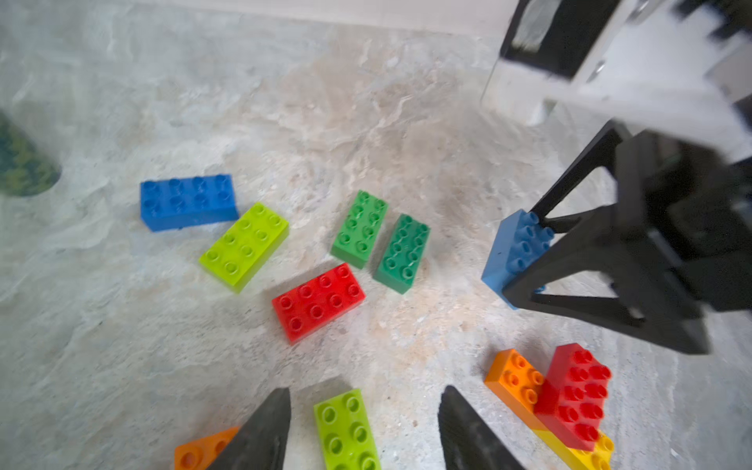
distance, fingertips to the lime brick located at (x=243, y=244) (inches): 5.7
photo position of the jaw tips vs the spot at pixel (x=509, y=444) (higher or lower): higher
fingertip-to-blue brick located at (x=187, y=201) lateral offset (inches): left 5.3
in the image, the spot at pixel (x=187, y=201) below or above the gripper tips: above
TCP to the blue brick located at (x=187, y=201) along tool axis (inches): 5.2
